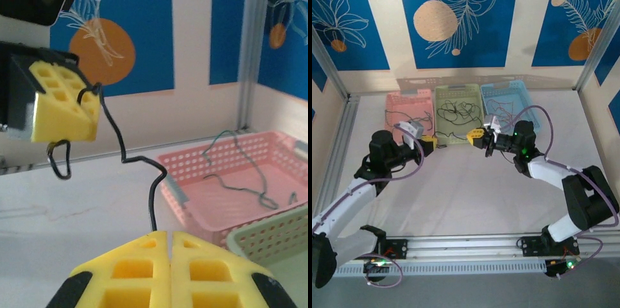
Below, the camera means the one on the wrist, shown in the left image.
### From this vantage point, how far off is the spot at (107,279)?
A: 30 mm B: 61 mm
B: 61 mm

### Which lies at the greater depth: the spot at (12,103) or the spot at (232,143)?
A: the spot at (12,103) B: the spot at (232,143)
B: the spot at (232,143)

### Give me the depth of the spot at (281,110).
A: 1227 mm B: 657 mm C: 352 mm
B: 657 mm

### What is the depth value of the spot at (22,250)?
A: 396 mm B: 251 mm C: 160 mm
A: 396 mm

